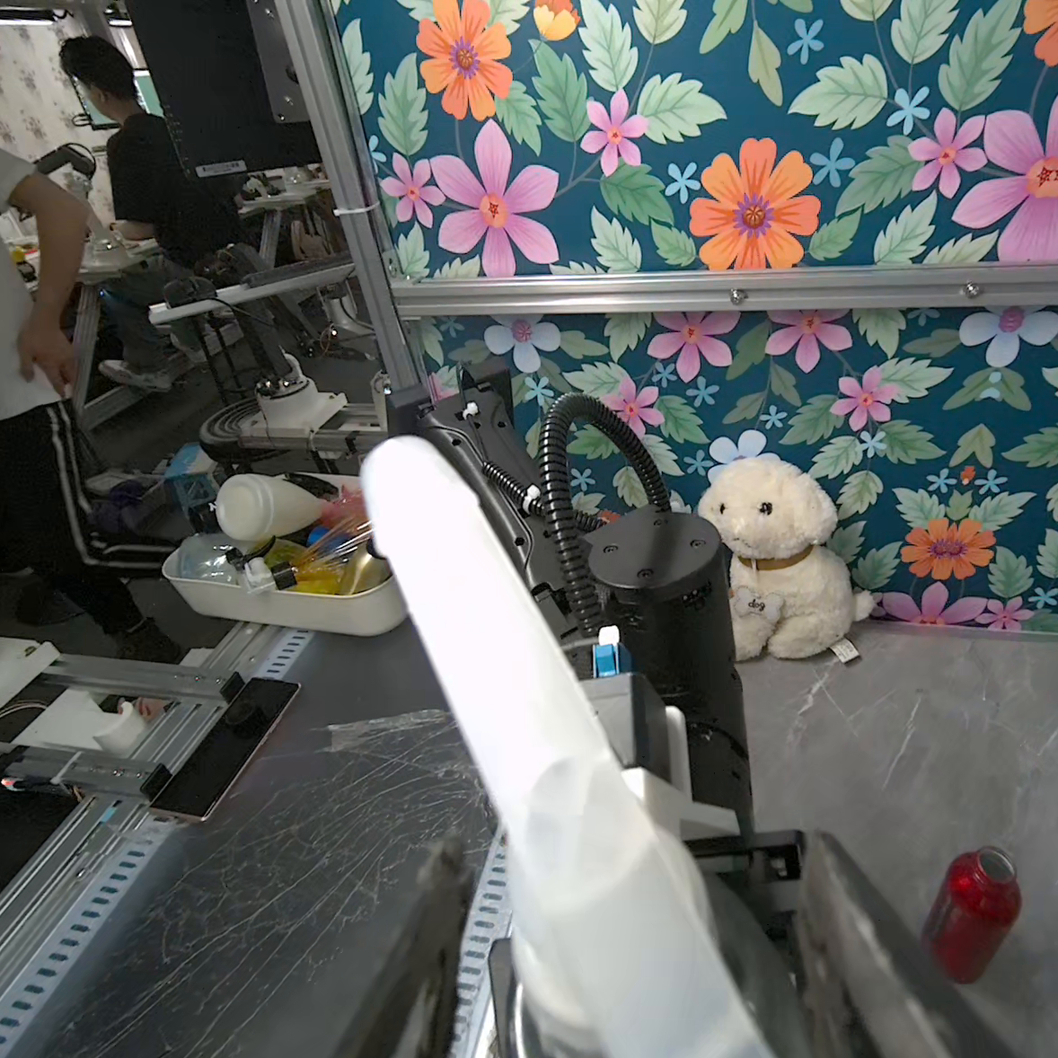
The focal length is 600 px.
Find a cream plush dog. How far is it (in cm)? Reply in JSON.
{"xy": [766, 503], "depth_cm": 66.0}
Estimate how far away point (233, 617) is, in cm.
84.0
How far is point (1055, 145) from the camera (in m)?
0.500
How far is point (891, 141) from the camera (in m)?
0.519
